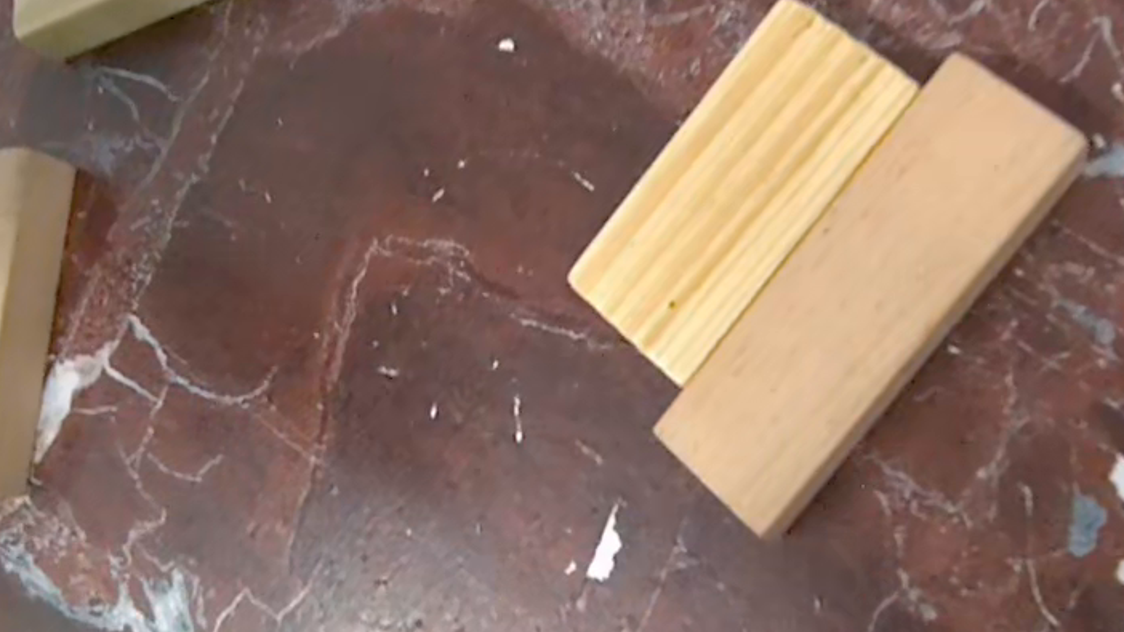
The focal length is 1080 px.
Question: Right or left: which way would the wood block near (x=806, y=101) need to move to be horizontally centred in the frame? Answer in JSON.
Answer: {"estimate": "left"}

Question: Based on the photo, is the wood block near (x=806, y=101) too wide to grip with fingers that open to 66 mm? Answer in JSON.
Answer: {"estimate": false}

